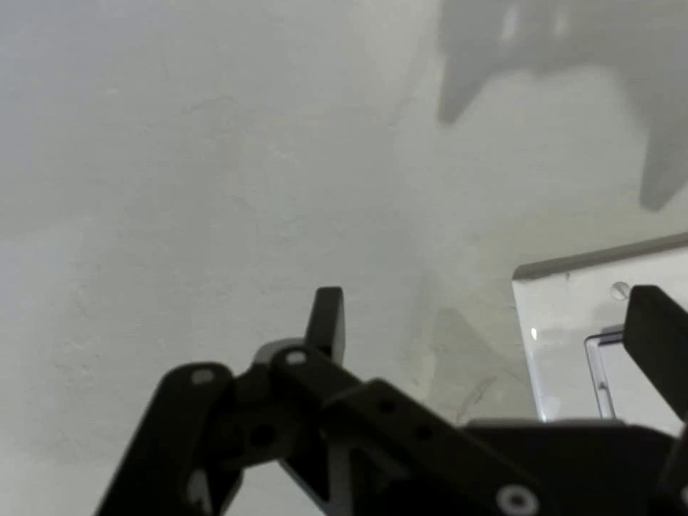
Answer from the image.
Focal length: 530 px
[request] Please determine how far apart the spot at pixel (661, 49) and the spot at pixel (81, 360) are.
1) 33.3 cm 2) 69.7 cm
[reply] 1
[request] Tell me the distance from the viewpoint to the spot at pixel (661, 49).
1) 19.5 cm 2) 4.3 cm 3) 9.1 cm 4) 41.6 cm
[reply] 1
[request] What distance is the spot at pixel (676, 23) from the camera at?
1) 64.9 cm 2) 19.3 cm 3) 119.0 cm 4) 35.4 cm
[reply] 2
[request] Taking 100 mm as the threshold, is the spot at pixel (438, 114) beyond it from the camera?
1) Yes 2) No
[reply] 1
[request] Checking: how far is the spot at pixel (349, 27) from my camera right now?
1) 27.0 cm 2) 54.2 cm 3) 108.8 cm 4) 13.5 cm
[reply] 1
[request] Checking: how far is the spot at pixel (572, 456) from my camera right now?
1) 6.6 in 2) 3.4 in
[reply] 2
